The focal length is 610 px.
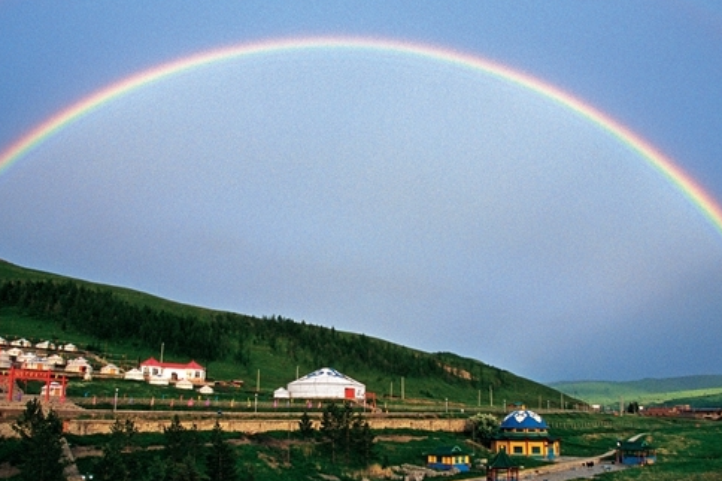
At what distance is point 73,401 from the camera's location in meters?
57.2

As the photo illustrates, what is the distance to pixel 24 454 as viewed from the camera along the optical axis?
31907mm

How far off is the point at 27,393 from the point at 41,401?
15.1 m

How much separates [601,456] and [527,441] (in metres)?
10.6

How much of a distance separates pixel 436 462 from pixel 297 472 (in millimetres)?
18306

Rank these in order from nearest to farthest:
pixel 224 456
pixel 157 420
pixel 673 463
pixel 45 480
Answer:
pixel 45 480 < pixel 224 456 < pixel 157 420 < pixel 673 463

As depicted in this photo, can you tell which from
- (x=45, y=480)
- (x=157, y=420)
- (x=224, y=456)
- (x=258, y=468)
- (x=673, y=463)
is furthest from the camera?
(x=673, y=463)

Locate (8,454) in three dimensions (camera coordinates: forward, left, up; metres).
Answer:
(40.83, 24.96, -15.20)

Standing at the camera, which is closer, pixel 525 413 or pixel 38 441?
pixel 38 441

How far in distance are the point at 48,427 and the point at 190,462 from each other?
321 inches

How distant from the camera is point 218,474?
36.0 m

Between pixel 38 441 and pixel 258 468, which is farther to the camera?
pixel 258 468

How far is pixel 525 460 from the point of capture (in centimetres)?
6774

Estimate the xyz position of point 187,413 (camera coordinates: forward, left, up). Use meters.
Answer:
(60.12, 17.82, -17.75)

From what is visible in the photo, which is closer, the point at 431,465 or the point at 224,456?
the point at 224,456

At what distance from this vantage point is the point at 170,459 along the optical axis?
125 feet

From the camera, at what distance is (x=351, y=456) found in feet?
180

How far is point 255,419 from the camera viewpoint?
62061 millimetres

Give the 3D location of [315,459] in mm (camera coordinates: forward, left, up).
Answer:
(52991, 4137, -19766)

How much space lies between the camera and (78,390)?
7263 cm

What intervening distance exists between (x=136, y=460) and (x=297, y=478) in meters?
12.1

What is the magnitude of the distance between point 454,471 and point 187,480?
1311 inches

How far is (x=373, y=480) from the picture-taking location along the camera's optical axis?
157 ft
